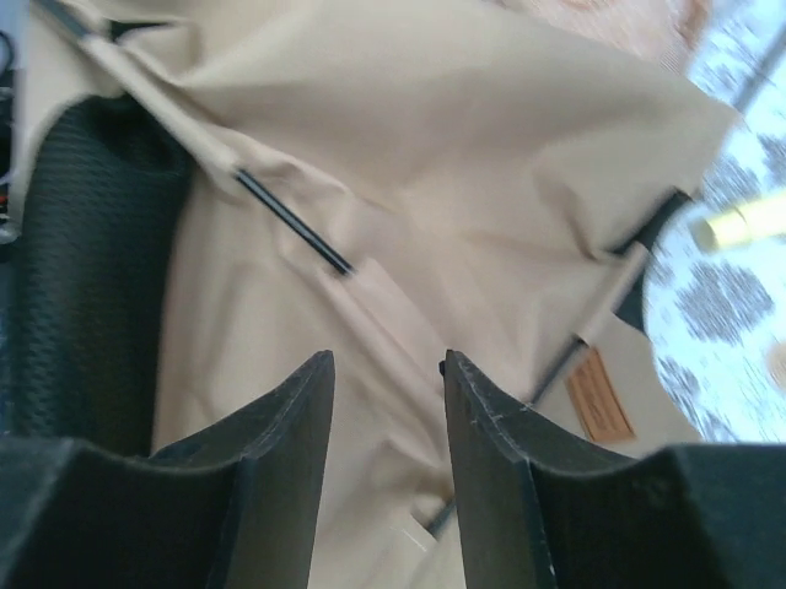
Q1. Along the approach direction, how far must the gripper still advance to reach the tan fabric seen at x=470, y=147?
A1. ~169 millimeters

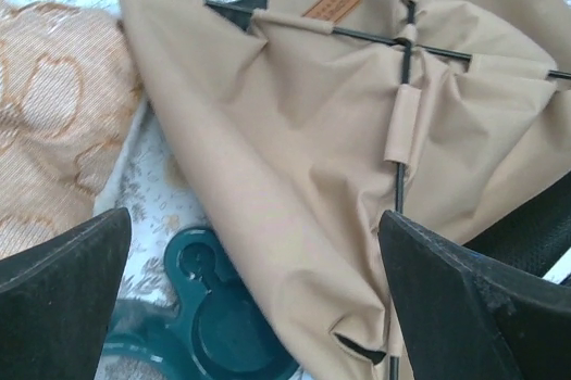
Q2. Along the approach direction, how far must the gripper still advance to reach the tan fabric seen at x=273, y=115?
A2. ~215 millimeters

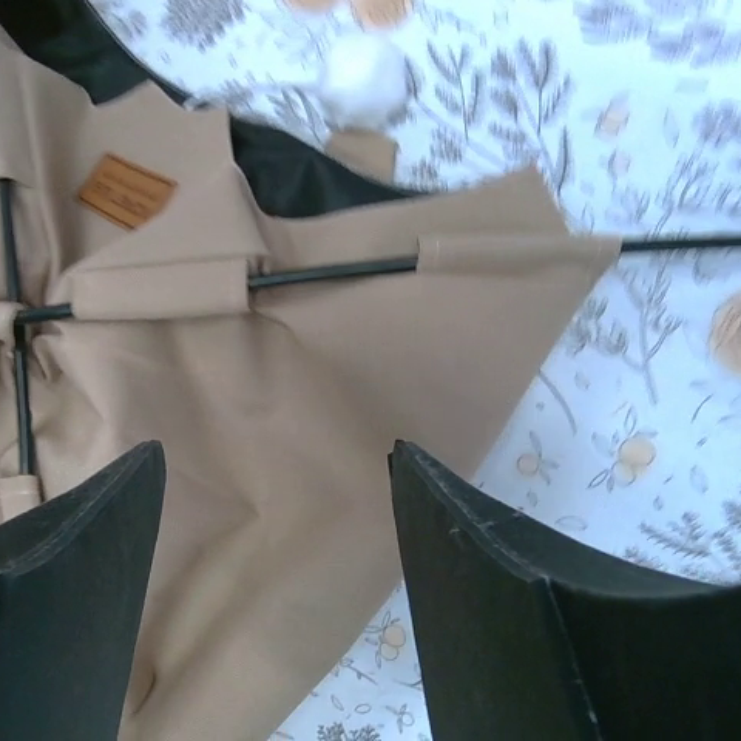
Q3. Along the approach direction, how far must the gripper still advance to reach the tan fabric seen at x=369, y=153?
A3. ~183 millimeters

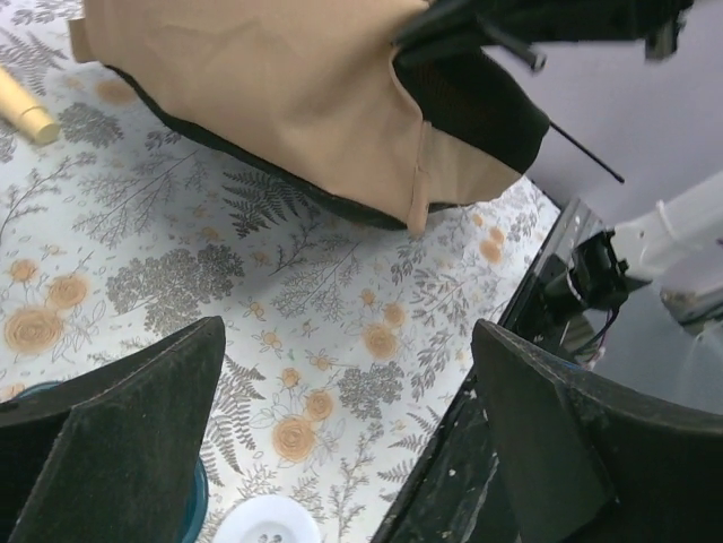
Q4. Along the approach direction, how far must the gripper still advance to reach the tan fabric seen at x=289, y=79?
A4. ~191 millimeters

